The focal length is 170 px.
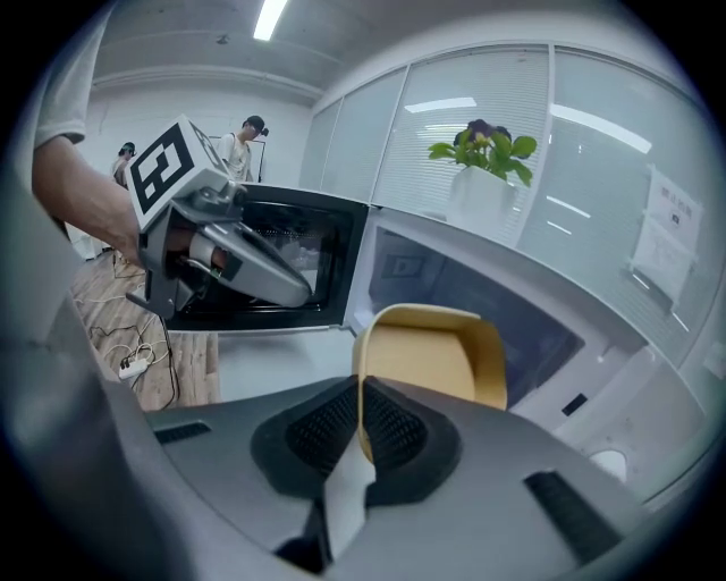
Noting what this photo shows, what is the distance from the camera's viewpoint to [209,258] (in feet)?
0.336

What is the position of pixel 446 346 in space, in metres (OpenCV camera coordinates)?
(0.088, 0.060, 0.168)

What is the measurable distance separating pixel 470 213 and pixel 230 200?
9.56 inches

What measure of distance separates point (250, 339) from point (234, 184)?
0.249 meters

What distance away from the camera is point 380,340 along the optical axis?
0.151 metres

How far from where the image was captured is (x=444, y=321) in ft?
0.514

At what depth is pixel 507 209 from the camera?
0.486ft

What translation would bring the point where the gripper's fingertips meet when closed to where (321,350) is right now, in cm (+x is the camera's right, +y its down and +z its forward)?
(-7.0, 5.5, 18.7)

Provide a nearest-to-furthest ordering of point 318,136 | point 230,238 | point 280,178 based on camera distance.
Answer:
point 230,238
point 318,136
point 280,178

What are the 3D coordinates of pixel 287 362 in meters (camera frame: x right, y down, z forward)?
(-0.124, 0.118, 0.252)

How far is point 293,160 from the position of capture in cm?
232.3

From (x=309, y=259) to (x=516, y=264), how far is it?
0.266 meters

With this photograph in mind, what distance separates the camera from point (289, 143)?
2.163 metres

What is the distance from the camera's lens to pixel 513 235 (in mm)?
608

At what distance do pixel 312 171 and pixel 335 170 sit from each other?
0.720m

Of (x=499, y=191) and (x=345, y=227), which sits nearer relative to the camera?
(x=499, y=191)

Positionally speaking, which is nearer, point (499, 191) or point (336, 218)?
point (499, 191)

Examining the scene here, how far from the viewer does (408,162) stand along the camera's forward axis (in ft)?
3.215

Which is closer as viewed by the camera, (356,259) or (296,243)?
(296,243)

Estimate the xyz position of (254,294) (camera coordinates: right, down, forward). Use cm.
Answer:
(-8.9, 0.3, 12.5)

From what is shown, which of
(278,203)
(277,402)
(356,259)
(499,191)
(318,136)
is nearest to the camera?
(277,402)

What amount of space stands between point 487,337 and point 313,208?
0.268 meters

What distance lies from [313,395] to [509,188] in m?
0.256

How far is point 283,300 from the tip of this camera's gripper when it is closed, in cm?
8.3

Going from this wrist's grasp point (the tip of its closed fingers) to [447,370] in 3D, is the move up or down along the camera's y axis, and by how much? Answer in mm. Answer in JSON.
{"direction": "down", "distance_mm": 31}

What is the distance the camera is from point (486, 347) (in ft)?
0.516

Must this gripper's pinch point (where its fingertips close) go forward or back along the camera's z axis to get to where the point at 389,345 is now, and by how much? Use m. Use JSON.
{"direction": "forward", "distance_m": 0.046}
